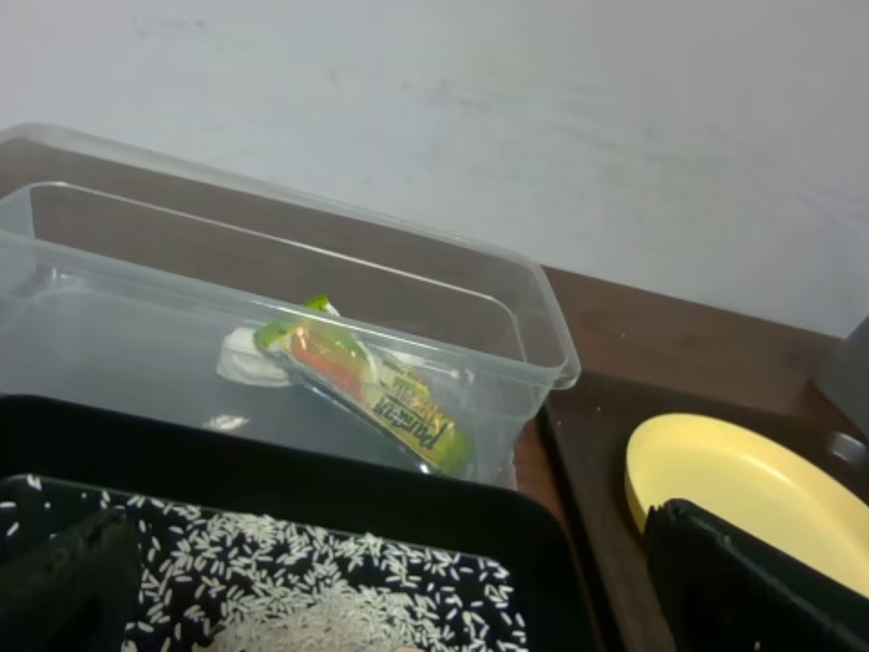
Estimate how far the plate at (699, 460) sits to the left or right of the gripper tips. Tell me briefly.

From here, 21.6 cm right.

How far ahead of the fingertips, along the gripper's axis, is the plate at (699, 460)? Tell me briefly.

About 25.2 cm, forward only.

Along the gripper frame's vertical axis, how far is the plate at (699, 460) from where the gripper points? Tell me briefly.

The gripper should go 18.9 cm down.

